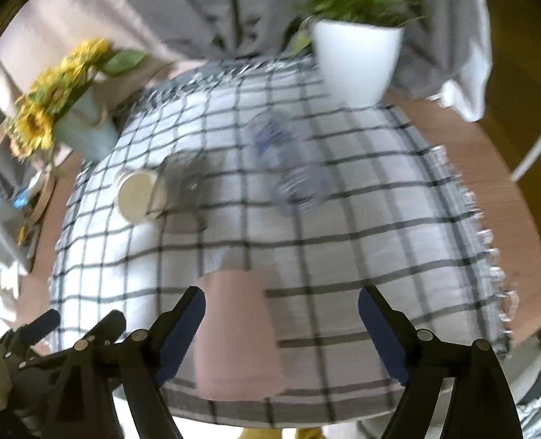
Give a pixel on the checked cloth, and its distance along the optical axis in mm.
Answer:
(352, 232), 233 mm

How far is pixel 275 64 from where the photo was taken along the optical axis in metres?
0.398

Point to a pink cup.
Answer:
(239, 334)

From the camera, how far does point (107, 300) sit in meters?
0.251

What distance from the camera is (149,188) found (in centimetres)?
27.2

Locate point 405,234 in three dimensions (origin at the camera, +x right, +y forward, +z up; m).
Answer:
(0.147, 0.218, -0.016)

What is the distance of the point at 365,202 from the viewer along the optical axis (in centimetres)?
24.4

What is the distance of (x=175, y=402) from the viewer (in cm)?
18.0

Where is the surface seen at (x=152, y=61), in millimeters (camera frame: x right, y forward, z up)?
(-262, 360, 347)

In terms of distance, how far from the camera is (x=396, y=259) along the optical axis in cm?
20.9

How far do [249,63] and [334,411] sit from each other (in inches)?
22.83

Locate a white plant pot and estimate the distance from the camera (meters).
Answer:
(355,62), 0.250 meters

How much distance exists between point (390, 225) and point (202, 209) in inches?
8.97

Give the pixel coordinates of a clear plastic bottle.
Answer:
(289, 162)

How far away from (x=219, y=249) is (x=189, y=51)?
40.6cm

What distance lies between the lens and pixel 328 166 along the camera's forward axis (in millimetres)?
275

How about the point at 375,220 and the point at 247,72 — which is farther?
the point at 247,72

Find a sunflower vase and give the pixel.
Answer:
(82,129)

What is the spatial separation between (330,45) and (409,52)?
7.05 inches

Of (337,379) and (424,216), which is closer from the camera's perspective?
(337,379)

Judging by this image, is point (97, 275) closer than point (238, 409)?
No

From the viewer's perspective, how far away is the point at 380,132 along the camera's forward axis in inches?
11.15
